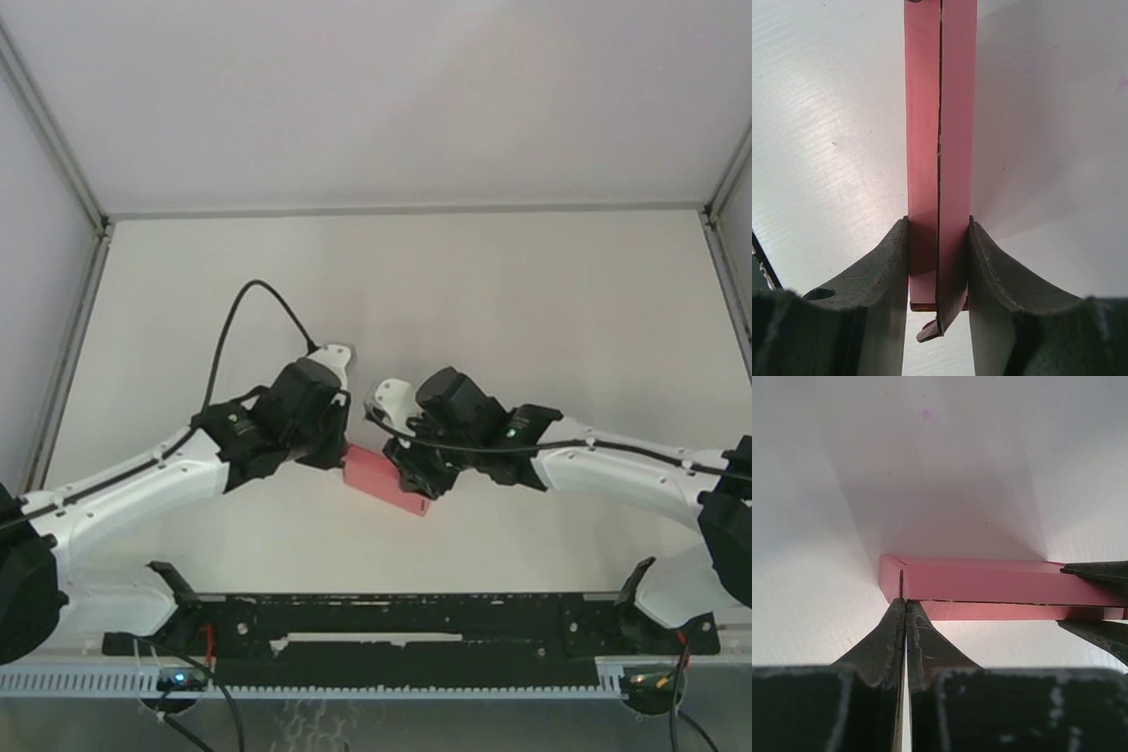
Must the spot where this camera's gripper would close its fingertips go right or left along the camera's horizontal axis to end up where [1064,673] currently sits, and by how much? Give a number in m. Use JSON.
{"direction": "right", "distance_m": 0.028}

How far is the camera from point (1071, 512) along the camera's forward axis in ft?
0.867

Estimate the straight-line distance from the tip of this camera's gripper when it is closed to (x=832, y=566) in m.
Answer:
0.094

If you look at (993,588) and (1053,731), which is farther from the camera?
(993,588)

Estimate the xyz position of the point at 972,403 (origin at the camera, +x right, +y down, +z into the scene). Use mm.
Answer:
(21, -108, 227)

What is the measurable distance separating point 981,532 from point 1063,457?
0.082 m

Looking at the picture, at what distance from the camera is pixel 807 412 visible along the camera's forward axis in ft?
0.654

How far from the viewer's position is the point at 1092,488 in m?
0.265

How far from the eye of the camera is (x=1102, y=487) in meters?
0.268

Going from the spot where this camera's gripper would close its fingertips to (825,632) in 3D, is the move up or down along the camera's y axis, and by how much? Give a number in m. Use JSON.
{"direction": "down", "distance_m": 0.030}

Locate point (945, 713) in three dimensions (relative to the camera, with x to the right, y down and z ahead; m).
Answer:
(0.000, 0.014, 0.032)

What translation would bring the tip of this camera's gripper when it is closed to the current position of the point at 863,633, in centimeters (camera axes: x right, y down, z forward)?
(-4.0, 3.1, 8.8)

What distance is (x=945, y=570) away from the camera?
0.156 m

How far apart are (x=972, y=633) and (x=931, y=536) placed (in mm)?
82

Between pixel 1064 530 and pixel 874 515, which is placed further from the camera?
pixel 1064 530

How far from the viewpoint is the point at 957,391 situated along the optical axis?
0.223 meters

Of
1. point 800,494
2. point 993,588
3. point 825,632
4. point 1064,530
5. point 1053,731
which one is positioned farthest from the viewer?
point 1064,530

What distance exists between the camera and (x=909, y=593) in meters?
0.140

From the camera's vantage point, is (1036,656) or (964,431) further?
(1036,656)

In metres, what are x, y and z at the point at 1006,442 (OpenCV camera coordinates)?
(0.045, -0.085, 0.239)

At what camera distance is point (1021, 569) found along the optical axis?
17.7 cm

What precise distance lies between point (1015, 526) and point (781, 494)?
0.537 feet

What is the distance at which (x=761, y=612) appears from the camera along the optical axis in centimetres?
21.3

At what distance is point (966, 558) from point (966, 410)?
0.329ft

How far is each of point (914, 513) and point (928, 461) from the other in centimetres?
3.6

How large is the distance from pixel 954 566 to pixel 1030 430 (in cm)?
13.7

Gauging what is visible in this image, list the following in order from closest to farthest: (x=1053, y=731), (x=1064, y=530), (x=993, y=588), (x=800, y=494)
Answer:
(x=1053, y=731)
(x=993, y=588)
(x=800, y=494)
(x=1064, y=530)
